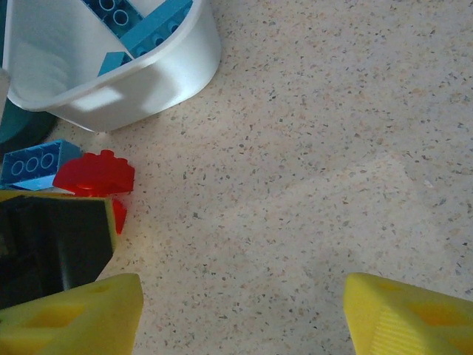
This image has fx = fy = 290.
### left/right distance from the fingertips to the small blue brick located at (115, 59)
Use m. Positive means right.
-0.098

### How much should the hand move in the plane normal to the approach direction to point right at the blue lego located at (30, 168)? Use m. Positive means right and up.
[-0.175, -0.024]

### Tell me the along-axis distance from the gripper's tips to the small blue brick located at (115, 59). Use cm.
17.7

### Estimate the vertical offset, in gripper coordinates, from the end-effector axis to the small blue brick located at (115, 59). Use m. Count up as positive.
0.058

